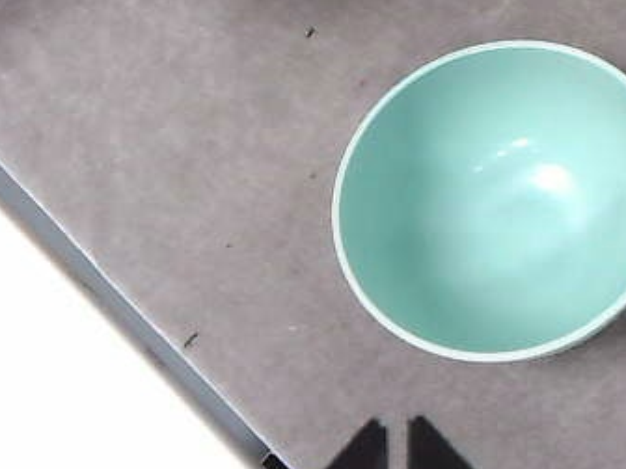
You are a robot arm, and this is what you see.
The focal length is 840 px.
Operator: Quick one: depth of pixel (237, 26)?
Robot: around 16.9 inches
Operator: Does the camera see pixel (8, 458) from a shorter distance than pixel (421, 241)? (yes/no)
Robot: no
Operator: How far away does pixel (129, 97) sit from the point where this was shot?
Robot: around 17.3 inches
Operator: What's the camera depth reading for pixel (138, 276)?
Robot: around 15.7 inches
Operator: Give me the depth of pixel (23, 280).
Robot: around 16.7 inches
